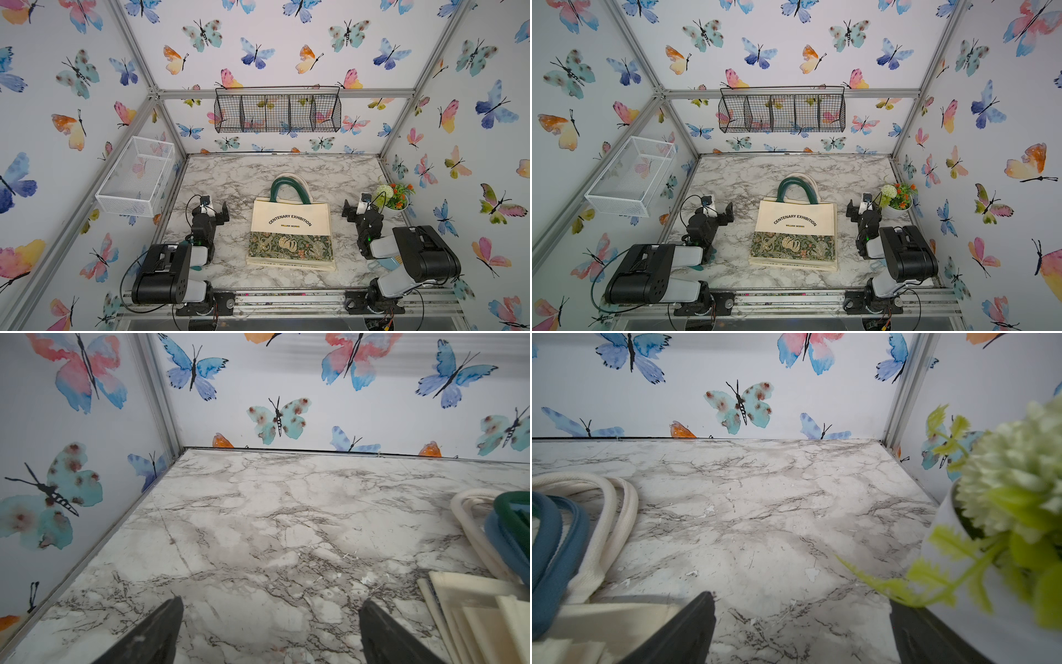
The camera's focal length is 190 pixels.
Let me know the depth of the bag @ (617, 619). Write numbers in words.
fifteen centimetres

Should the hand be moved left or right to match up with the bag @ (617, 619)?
left

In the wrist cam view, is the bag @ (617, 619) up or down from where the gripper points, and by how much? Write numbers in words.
six centimetres down

